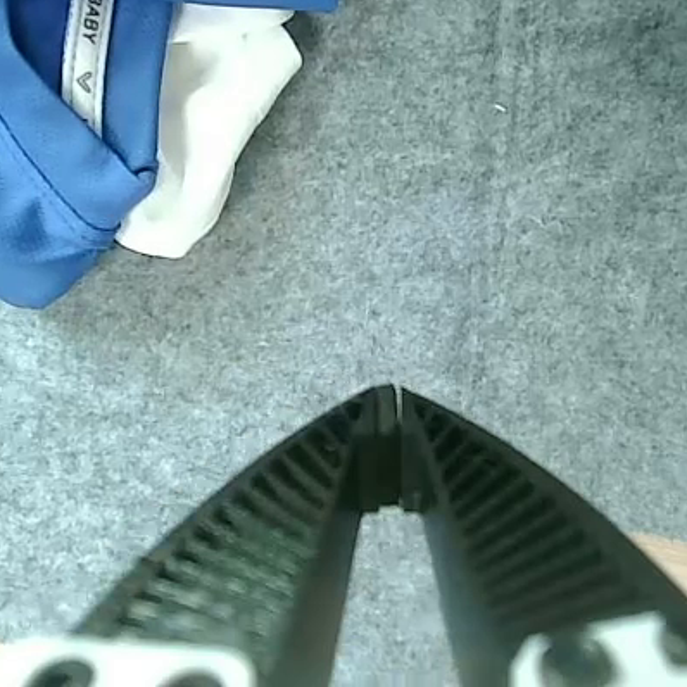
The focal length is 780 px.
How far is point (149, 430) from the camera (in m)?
0.272
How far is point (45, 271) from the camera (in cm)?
22.5
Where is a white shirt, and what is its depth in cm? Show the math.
Position in the image: (213, 116)
Opposite edges: (179, 257), (248, 9)
Span in pixels = √((248 - 179)² + (257 - 9)²) = 257 px
True span ≈ 7.6 cm
Depth = focal length · true span / span in pixels = 780 · 7.6 / 257 = 23.1 cm
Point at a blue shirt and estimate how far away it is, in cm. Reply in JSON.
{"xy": [33, 68], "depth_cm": 20.0}
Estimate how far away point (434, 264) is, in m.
0.244
